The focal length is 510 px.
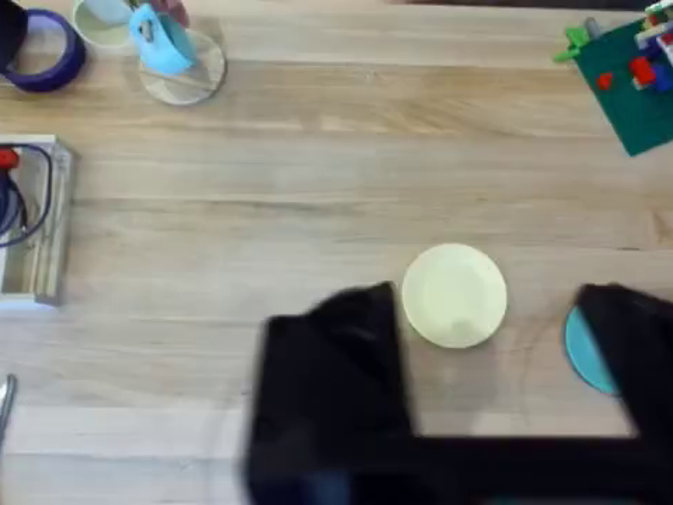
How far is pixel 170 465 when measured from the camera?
1.740ft

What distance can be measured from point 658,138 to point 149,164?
0.604m

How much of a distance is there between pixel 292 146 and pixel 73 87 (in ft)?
0.900

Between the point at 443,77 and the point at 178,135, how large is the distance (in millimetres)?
326

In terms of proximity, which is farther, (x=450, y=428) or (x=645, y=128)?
(x=645, y=128)

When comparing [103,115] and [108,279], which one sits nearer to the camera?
[108,279]

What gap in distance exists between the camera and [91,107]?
63.1cm

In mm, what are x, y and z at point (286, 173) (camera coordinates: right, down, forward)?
(-57, -92, 601)

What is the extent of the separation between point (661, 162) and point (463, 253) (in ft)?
0.880

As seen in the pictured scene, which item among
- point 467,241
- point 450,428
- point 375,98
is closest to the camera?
point 450,428

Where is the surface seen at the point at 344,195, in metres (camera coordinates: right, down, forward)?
(0.009, -0.066, 0.591)

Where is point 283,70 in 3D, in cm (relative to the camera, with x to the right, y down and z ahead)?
(-6.3, -22.2, 63.3)

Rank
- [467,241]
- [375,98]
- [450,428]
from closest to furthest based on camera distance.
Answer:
[450,428] < [467,241] < [375,98]

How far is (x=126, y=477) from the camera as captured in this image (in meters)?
0.529

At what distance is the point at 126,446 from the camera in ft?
1.761

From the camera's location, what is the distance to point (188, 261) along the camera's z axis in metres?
0.580

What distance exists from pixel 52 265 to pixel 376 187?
1.194 feet

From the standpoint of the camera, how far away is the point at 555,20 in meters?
0.634

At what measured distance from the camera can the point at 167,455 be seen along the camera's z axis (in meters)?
0.533

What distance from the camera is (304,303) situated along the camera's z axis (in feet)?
1.850

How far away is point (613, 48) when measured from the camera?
2.022 feet

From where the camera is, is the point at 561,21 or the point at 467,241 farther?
the point at 561,21

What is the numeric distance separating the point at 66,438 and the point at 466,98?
0.579m
